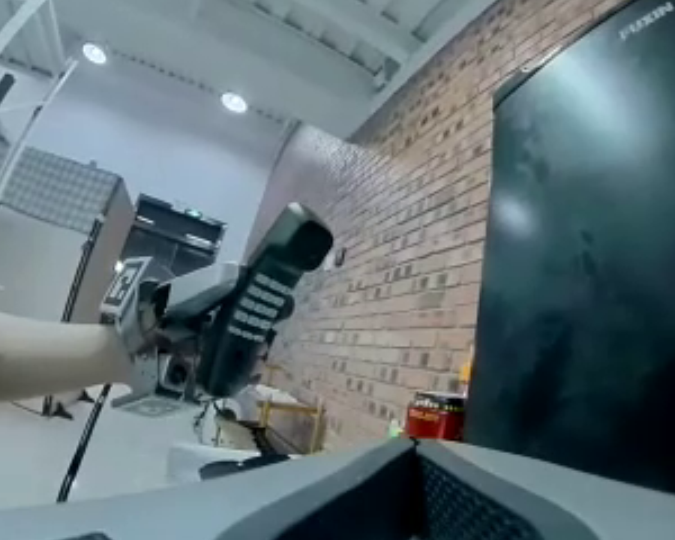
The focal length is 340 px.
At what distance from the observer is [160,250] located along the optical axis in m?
6.12

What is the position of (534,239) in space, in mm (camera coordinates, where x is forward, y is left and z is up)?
(246, -160, 26)

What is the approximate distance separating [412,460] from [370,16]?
234.0cm

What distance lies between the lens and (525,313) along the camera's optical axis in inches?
9.29

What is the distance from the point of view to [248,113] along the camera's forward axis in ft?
20.06

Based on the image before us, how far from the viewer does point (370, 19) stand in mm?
1804

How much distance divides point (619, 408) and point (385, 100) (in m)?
2.16

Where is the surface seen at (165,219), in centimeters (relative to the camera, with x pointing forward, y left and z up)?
(609.9, 311.8, 89.5)

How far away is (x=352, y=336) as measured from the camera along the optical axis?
139.9cm

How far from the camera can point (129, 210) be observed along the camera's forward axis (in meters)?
3.01

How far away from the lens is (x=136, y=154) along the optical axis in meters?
5.62

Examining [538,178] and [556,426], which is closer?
[556,426]

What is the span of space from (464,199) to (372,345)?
0.61 m

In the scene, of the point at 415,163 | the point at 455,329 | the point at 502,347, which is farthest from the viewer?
the point at 415,163

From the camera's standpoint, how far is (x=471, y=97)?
110.8 centimetres

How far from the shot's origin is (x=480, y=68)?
1.11m

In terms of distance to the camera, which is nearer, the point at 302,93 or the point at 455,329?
the point at 455,329

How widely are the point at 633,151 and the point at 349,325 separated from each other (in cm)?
132.2

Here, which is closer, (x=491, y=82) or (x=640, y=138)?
(x=640, y=138)

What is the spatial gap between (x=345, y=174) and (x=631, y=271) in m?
2.17

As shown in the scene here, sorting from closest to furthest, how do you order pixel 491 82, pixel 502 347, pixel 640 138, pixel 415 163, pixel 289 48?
pixel 640 138 → pixel 502 347 → pixel 491 82 → pixel 415 163 → pixel 289 48

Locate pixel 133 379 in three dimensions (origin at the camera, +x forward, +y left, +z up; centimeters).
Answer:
(29.9, 19.1, -9.7)

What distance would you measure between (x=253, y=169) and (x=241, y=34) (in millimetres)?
4226
